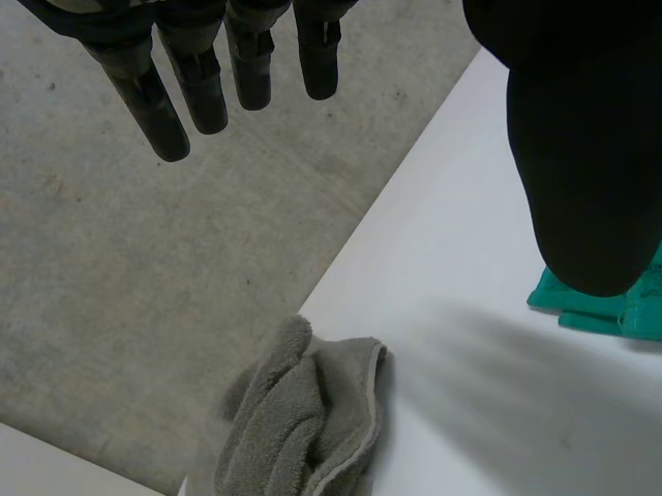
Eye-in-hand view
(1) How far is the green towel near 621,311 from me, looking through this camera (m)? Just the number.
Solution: 0.219
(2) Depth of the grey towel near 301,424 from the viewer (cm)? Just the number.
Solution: 34.4
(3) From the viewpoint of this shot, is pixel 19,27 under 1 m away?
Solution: yes
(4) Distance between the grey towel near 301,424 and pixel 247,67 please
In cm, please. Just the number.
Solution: 29.7
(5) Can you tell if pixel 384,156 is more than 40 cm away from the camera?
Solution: yes
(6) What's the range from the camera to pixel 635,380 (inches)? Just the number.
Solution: 7.8
